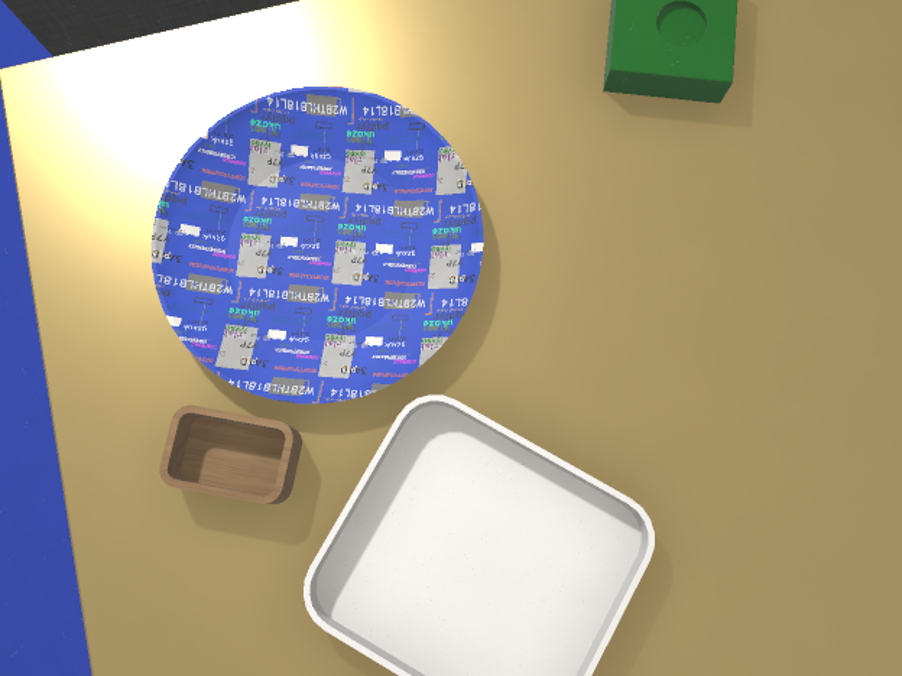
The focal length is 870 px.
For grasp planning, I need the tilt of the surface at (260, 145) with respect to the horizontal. 22°
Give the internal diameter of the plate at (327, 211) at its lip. 21 centimetres
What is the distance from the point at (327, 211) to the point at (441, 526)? 23 centimetres
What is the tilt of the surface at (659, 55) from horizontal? 0°
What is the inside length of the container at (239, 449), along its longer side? 7 centimetres
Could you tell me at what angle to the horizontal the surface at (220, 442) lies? 0°
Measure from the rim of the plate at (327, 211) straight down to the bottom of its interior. 2 centimetres
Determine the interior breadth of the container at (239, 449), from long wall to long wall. 4 centimetres
